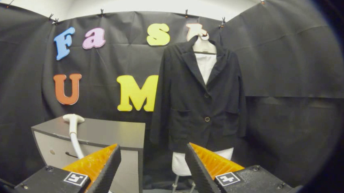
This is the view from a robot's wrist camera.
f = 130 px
Prompt: If I'm looking through this camera, how far away is the white mannequin torso at (207,64)?
Response: 24.6 in

Prompt: I want to know how far the grey cabinet at (111,136) is from the black jacket at (202,101).
Response: 17.1 in

Prompt: If I'm looking through this camera, how far away is the black jacket at (202,101)?
Response: 23.7 in

Prompt: I want the one farther from the camera, point (58,63) or the grey cabinet at (111,136).
Response: point (58,63)

